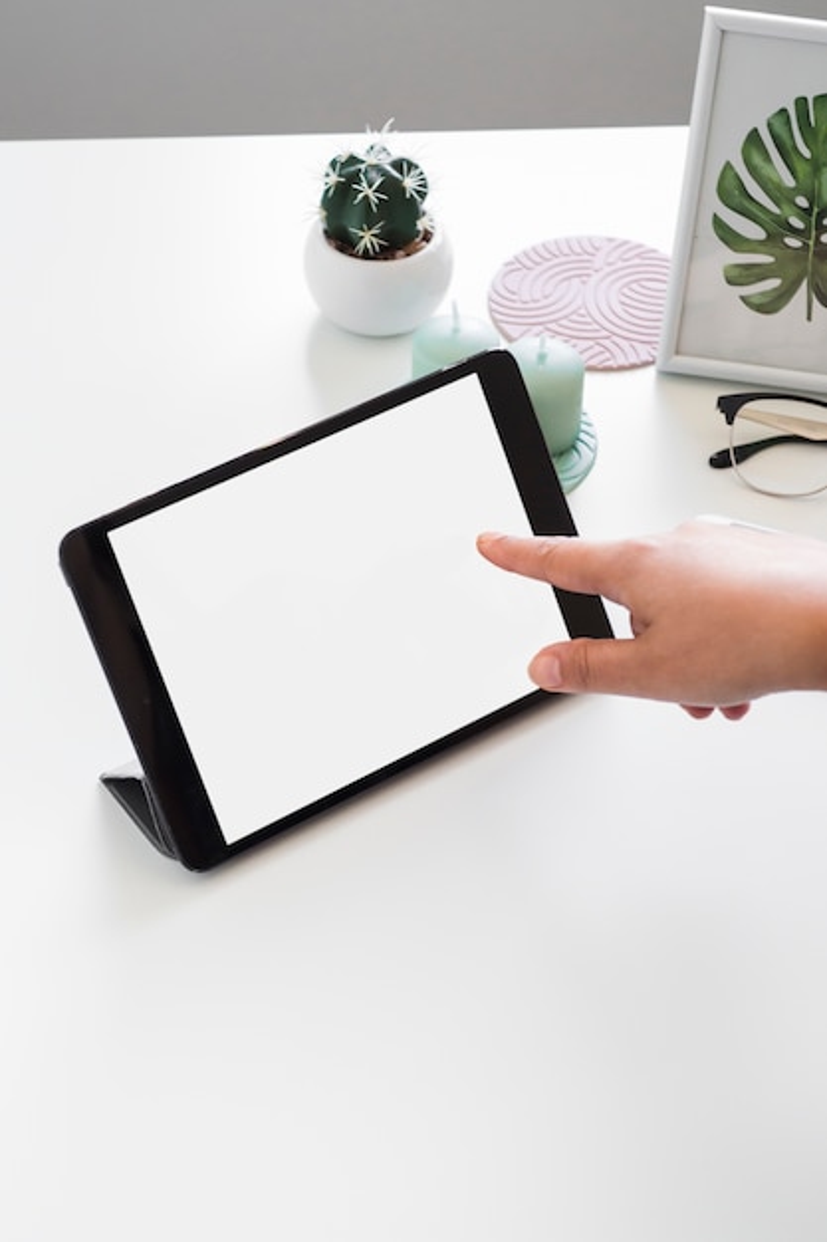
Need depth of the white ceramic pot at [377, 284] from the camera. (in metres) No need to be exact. Roughly 1.14 metres.
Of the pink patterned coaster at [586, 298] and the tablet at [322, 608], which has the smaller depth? The tablet is the nearer one.
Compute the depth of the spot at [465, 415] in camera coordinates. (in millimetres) Estimated at 974 millimetres.
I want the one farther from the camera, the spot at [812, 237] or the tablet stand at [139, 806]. The more distant is the spot at [812, 237].
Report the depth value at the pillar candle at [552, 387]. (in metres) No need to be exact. 1.06 metres.
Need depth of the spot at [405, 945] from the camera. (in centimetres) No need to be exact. Close to 92 centimetres.
